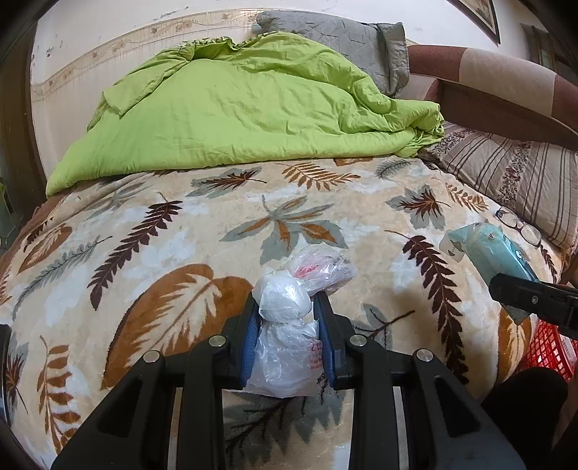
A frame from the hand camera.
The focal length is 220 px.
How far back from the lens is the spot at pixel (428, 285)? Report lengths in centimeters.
Roughly 20.2 centimeters
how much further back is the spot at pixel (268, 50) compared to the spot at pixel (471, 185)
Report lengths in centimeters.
Roughly 11.4 centimeters
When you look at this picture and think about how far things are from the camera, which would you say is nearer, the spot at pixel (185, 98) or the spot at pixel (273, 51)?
The spot at pixel (185, 98)
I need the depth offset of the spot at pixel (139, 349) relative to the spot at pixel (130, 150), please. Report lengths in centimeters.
Roughly -27.8 centimeters
